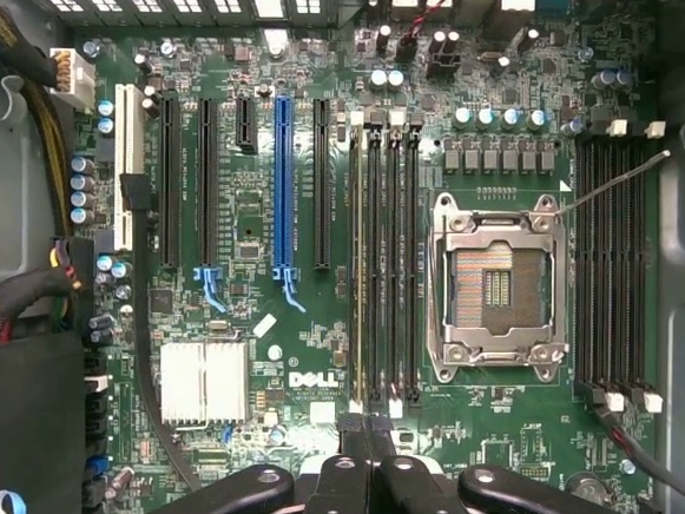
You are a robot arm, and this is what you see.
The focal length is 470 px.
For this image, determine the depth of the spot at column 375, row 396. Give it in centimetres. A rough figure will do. 25 centimetres
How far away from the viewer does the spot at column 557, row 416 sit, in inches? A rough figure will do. 10 inches
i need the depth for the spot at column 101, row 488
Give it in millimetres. 243 millimetres
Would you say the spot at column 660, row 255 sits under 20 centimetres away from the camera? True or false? false
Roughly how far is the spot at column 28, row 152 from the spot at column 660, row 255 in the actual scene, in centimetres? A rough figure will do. 34 centimetres
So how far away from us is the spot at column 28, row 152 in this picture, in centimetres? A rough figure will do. 23 centimetres
